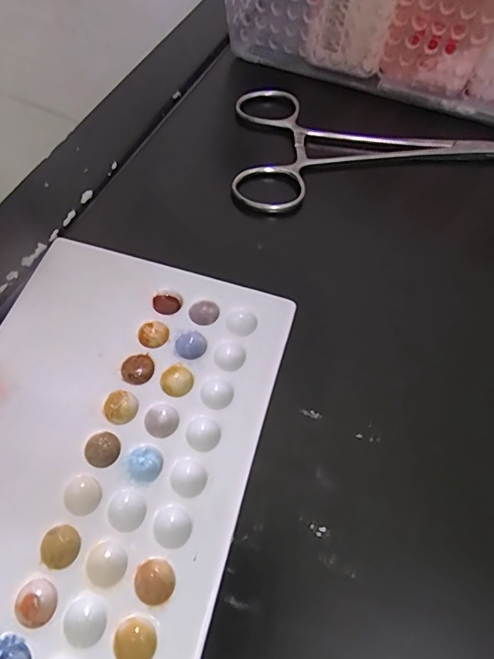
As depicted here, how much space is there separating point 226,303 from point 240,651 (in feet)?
0.34

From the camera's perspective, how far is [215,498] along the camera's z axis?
0.12 metres

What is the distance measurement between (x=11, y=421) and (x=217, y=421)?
62mm

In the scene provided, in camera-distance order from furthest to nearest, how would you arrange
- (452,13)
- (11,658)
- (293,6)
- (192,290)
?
(293,6) > (452,13) > (192,290) > (11,658)

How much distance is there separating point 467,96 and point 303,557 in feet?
0.70

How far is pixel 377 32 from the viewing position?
0.21 m

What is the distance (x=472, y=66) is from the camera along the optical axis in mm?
212

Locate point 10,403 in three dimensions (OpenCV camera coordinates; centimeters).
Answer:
(-7.4, 2.3, 13.0)

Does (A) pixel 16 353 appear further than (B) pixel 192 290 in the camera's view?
No

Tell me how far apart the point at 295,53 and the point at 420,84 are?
63 mm

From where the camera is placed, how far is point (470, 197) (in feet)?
0.74

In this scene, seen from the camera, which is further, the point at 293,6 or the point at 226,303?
the point at 293,6

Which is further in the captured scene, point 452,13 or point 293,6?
point 293,6

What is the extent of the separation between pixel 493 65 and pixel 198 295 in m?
0.17

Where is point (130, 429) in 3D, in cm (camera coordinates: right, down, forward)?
(-3.6, 3.0, 12.9)

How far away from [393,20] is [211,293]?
15.0 centimetres

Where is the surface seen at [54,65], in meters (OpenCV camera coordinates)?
(-0.277, -0.375, 0.622)

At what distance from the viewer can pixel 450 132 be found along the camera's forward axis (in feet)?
0.72

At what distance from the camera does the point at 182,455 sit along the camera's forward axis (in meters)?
0.13

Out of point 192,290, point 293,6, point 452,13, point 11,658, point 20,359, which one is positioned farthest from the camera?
point 293,6

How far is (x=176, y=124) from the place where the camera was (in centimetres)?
29.8

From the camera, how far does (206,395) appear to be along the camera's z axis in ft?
0.45

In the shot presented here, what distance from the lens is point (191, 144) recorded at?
30.2 centimetres
